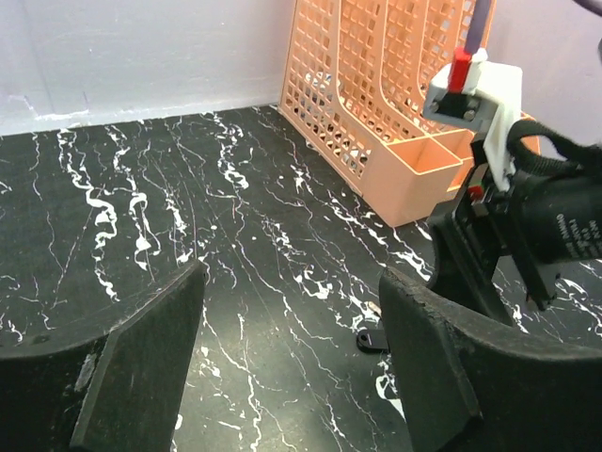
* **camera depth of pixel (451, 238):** 0.203 m
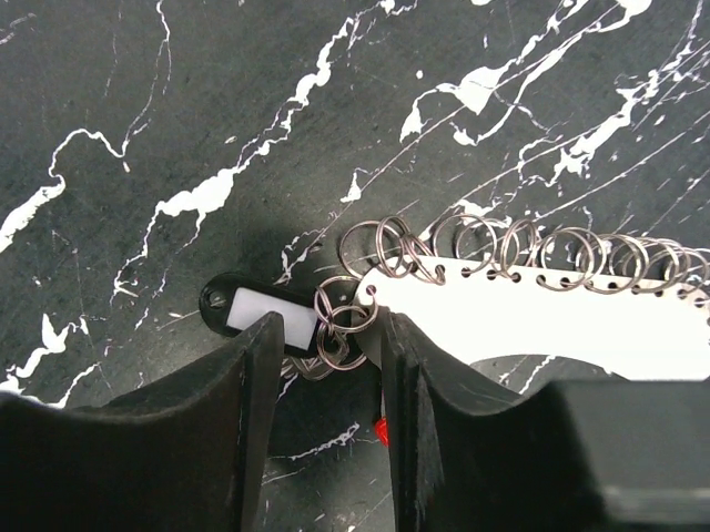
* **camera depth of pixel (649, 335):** 0.172 m
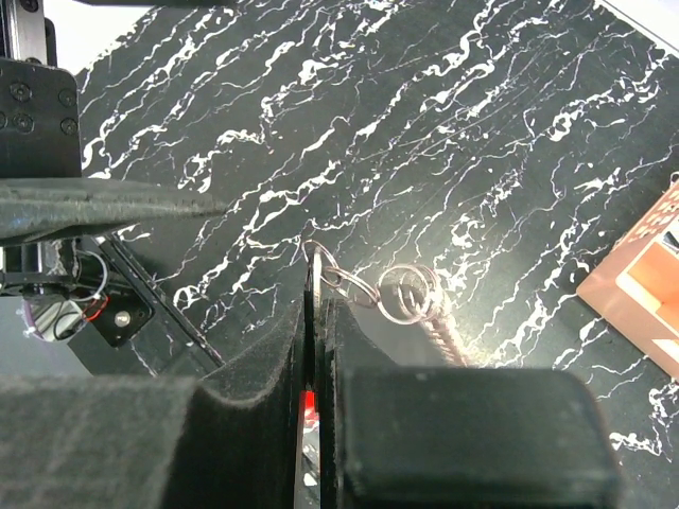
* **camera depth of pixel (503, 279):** 0.509 m
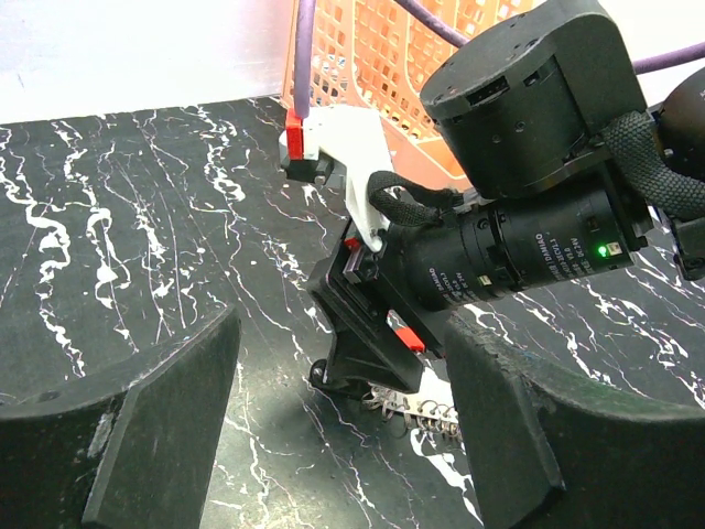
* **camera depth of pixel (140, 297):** 0.346 m
